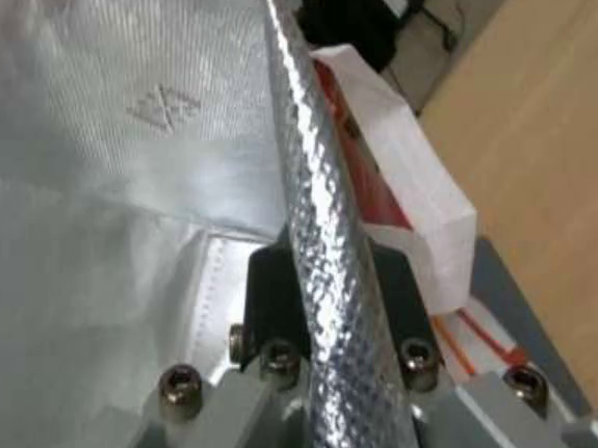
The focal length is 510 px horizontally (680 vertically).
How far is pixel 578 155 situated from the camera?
45.1cm

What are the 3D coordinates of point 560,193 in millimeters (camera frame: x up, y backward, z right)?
(19, -450, 229)

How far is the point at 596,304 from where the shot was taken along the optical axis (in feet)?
1.248

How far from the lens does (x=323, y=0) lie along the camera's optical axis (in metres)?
2.532

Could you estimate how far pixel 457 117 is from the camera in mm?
629

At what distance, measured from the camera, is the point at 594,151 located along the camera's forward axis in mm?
439

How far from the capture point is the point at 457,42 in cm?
222.7

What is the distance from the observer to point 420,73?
2382mm

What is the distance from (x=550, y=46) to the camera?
54.4 cm

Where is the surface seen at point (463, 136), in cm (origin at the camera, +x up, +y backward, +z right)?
(7.7, -60.5, 19.4)

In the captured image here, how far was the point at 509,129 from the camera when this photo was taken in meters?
0.543
